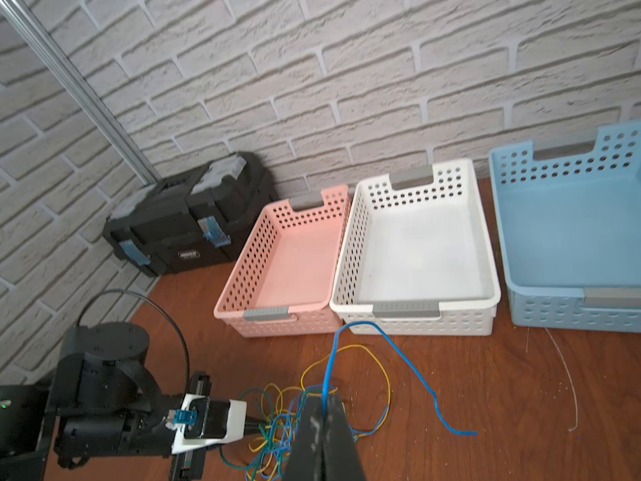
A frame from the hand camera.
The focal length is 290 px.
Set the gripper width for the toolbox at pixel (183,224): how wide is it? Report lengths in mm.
about 238 mm

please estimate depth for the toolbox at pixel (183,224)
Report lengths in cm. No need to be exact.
about 63 cm

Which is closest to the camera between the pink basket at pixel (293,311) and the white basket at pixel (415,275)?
the pink basket

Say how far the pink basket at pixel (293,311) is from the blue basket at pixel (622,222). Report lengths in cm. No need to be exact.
about 49 cm

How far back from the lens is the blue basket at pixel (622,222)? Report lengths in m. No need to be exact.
about 0.41 m

